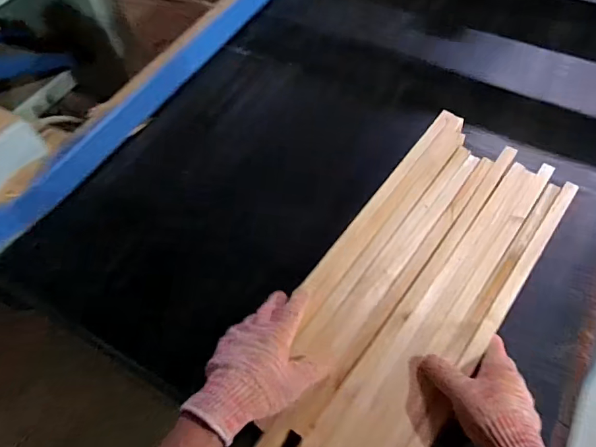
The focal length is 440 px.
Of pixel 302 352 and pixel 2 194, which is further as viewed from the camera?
pixel 2 194

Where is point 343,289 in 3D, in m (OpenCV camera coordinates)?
(0.061, 0.085, 0.560)

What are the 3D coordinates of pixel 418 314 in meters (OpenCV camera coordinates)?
(0.151, 0.112, 0.533)

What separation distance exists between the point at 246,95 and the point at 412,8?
43.8 centimetres

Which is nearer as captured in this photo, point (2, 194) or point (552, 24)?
point (2, 194)

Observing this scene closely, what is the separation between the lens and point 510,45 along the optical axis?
906mm

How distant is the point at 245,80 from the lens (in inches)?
34.77

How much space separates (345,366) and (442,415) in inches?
4.65

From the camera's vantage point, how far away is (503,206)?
595mm

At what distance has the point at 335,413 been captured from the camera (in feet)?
1.593

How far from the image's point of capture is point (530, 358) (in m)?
0.558

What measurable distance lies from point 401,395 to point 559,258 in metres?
0.315

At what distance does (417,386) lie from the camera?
48.9 centimetres

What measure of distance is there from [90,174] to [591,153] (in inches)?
32.96

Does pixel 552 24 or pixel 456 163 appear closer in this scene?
pixel 456 163

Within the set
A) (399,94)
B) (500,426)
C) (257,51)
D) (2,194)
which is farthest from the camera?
(257,51)

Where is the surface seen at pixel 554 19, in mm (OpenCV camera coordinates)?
(531, -420, 864)

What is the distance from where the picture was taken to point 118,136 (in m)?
0.791

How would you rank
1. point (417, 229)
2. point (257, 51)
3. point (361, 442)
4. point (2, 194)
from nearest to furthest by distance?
point (361, 442) → point (417, 229) → point (2, 194) → point (257, 51)

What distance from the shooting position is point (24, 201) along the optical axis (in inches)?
28.48

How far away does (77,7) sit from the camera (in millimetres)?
1498

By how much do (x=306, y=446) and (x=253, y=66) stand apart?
0.718 meters

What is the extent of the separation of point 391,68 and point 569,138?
34.1cm
